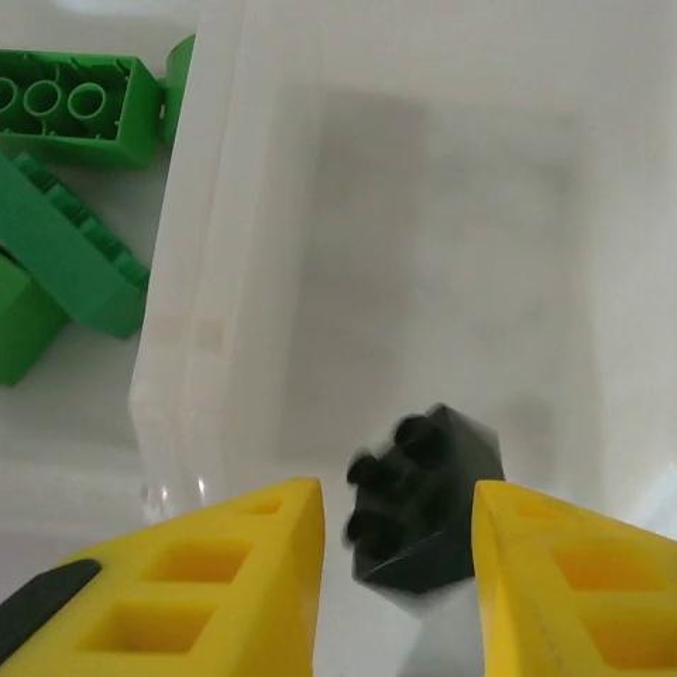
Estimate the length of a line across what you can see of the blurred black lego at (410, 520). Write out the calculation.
Real span ~ 4.1 cm
Edges: (388, 590), (448, 407)
Span in pixels = sqrt((448 - 388)**2 + (590 - 407)**2) = 193 px
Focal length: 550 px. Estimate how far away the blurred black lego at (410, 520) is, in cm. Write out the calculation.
Depth = focal length * real span / span in pixels = 550 * 4.1 / 193 = 11.7 cm
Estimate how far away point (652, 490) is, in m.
0.14
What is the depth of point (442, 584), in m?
0.12
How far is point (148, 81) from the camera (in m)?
0.19
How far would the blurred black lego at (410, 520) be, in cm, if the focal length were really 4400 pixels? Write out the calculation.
Depth = focal length * real span / span in pixels = 4400 * 4.1 / 193 = 93.5 cm
